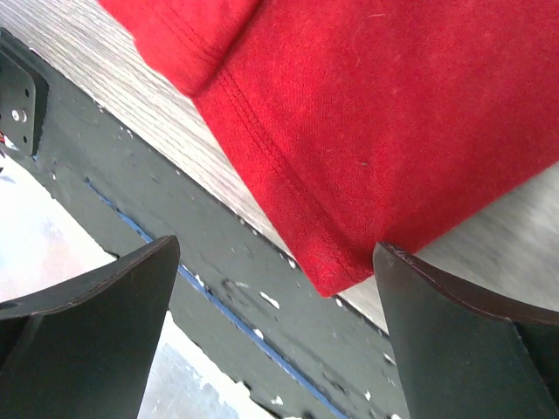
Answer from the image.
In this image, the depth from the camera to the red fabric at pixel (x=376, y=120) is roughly 13.4 centimeters.
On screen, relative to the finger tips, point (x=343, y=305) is lower.
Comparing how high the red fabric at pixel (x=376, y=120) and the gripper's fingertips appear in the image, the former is higher.
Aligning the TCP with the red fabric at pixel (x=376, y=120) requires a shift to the right.
